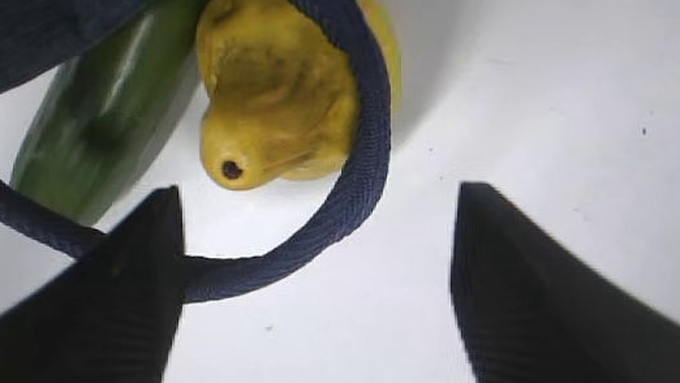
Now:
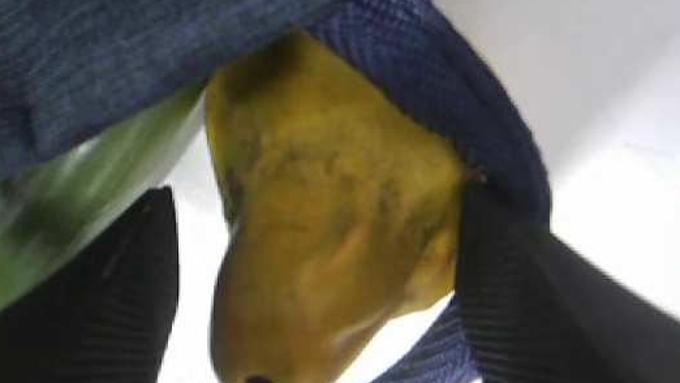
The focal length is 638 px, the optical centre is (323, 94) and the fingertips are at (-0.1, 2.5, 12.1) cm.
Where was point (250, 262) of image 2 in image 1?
[220, 100]
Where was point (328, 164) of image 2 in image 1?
[267, 53]
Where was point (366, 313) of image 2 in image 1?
[291, 128]
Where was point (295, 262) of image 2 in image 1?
[246, 99]
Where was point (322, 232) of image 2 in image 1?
[263, 86]
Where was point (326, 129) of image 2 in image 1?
[265, 33]
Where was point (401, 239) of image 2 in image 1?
[314, 93]
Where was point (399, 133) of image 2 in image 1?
[309, 35]
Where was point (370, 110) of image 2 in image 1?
[292, 21]
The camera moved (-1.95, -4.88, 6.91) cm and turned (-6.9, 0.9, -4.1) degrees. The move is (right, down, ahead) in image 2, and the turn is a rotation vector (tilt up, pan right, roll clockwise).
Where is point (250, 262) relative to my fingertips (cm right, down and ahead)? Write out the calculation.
In image 1: (220, 100)
Lens distortion: small
Corrected for the turn = (220, 100) rotated by (6.9, -0.9, 4.1) degrees = (212, 15)
Shift in y = 15 - 262 = -247 px
Pixels from centre = 15 - 94 = -79 px
Depth = (focal length * move down - pixels from centre * move ahead) / shift = (638 * (-4.88) - (-79) * 6.91) / (-247) = (-3113.44 - (-545.89)) / (-247) = -2567.55 / (-247) = 10.4 cm
Right of the camera = (x - centre x) * depth / focal length = (250 - 323) * 10.4 / 638 = -1.2 cm
Down from the camera = (y - centre y) * depth / focal length = (262 - 94) * 10.4 / 638 = 2.7 cm
Offset = (right, down, depth) - fingertips = (-1.2, 2.7, 10.4) - (-0.1, 2.5, 12.1) = (-1.1, 0.2, -1.7) cm
Is that point where the fingertips would close? yes
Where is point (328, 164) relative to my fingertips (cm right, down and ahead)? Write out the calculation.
In image 1: (267, 53)
Lens distortion: small
Corrected for the turn = (267, 53) rotated by (6.9, -0.9, 4.1) degrees = (262, -30)
Shift in y = -30 - 164 = -194 px
Pixels from centre = -30 - 94 = -124 px
Depth = (focal length * move down - pixels from centre * move ahead) / shift = (638 * (-4.88) - (-124) * 6.91) / (-194) = (-3113.44 - (-856.84)) / (-194) = -2256.6 / (-194) = 11.6 cm
Right of the camera = (x - centre x) * depth / focal length = (328 - 323) * 11.6 / 638 = 0.1 cm
Down from the camera = (y - centre y) * depth / focal length = (164 - 94) * 11.6 / 638 = 1.3 cm
Offset = (right, down, depth) - fingertips = (0.1, 1.3, 11.6) - (-0.1, 2.5, 12.1) = (0.2, -1.2, -0.5) cm
Is that point where the fingertips would close? maybe
